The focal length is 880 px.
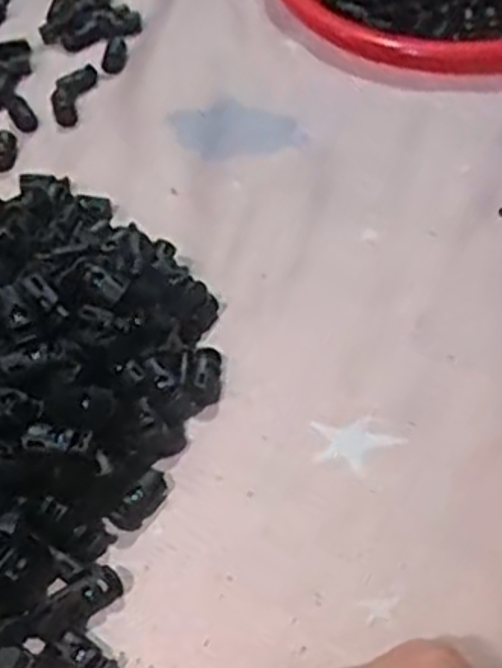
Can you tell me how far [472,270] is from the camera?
44.6cm

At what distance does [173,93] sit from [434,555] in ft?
1.150

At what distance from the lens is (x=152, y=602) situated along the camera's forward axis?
1.073 feet

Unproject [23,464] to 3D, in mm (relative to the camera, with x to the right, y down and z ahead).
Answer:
(-88, 51, 338)

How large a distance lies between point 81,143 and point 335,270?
181 millimetres

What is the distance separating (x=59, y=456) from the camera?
34.4 cm

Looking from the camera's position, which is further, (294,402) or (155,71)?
(155,71)

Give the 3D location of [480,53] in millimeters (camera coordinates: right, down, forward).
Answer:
(139, -167, 570)

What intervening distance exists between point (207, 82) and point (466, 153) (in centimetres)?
16.9

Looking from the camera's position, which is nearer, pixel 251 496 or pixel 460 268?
pixel 251 496

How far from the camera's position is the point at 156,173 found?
1.722 feet

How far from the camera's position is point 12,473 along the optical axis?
334mm

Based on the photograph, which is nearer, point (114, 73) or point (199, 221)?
point (199, 221)

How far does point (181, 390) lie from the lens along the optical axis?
0.387 metres

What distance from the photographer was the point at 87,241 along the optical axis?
432mm

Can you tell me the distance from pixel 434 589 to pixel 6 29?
1.596 ft

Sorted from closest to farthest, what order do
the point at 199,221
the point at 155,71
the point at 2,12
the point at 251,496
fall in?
the point at 251,496 < the point at 199,221 < the point at 155,71 < the point at 2,12

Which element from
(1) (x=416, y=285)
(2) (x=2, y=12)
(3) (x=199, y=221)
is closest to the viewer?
(1) (x=416, y=285)

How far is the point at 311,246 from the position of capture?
1.549 ft

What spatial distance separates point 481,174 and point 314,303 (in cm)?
13.4

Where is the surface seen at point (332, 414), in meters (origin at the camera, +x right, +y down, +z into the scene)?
(0.036, 0.036, 0.389)

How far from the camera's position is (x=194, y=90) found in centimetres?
57.1

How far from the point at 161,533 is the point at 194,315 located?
11.5 centimetres
